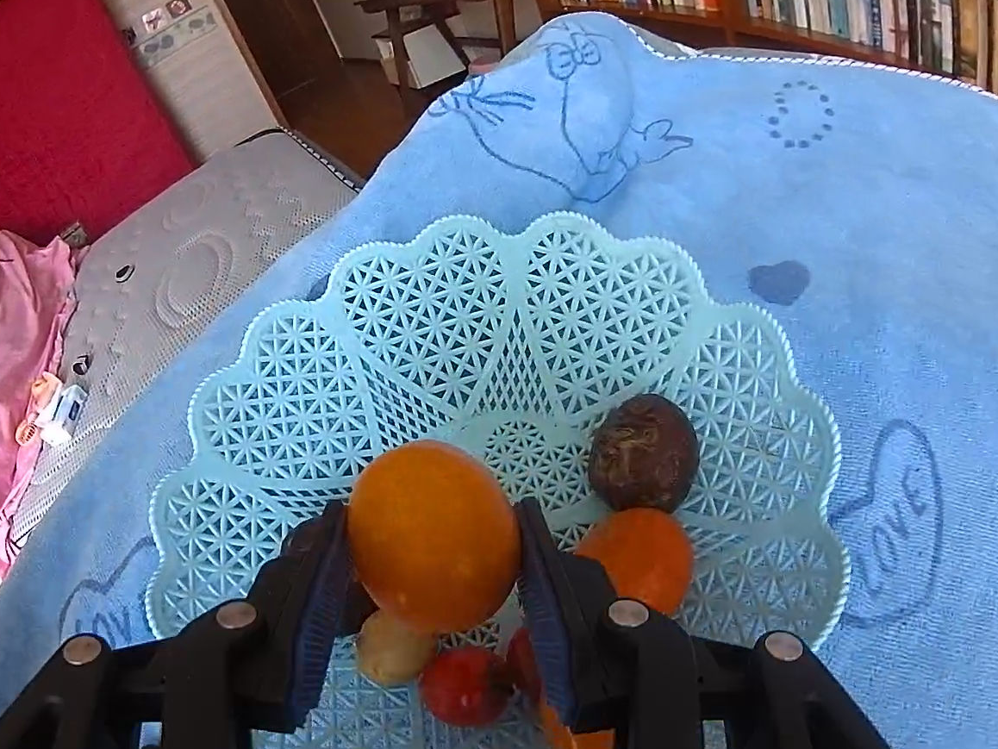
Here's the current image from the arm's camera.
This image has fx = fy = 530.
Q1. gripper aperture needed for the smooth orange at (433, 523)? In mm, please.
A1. 34 mm

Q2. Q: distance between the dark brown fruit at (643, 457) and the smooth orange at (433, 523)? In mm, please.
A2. 88 mm

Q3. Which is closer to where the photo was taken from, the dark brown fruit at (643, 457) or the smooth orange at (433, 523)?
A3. the smooth orange

